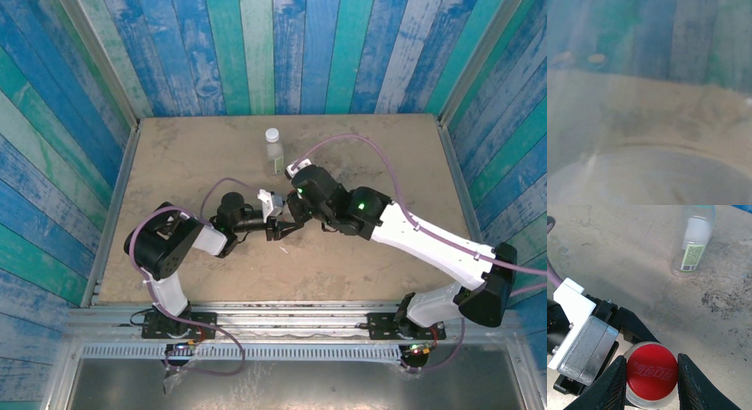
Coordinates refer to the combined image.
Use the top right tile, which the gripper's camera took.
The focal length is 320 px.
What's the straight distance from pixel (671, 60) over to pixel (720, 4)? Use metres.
Around 0.122m.
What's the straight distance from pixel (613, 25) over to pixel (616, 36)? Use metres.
Around 0.018m.
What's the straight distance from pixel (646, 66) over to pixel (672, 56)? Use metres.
Around 0.044m.
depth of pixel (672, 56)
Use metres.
Around 0.477m.
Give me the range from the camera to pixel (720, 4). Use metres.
Around 0.503m.
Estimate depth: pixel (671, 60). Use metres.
Around 0.475m.
